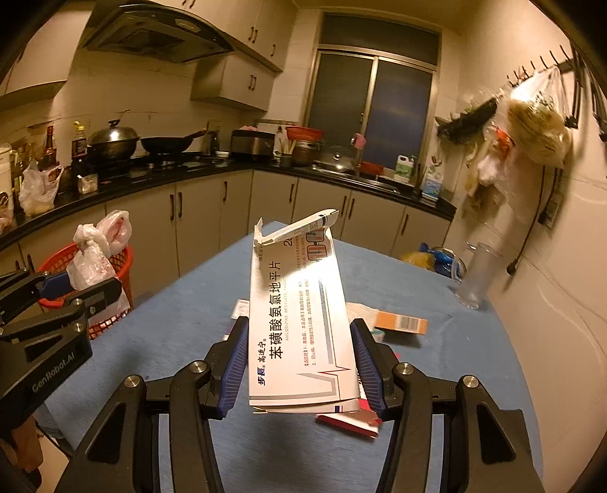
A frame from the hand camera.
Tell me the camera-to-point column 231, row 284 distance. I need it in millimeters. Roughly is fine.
approximately 393 mm
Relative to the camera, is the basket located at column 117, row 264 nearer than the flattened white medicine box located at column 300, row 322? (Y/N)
N
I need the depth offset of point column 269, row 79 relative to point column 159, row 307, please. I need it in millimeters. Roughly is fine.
approximately 1328 mm
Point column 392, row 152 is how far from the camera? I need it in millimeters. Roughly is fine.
approximately 1754 mm
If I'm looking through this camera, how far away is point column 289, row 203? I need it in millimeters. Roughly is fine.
approximately 1610 mm
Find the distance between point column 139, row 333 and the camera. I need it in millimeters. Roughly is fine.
approximately 248 mm
